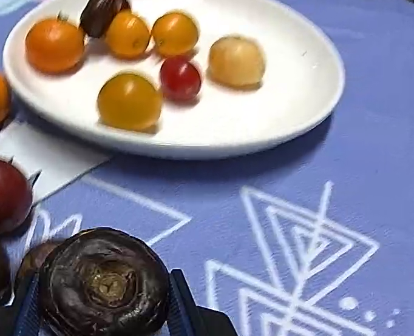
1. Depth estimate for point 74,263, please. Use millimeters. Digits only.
105
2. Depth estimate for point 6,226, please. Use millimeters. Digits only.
158
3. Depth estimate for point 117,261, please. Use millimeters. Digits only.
108
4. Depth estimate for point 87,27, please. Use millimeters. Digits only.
265
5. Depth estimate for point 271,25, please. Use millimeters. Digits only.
332
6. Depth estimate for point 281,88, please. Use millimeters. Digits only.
277
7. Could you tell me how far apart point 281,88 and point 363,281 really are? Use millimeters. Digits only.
154
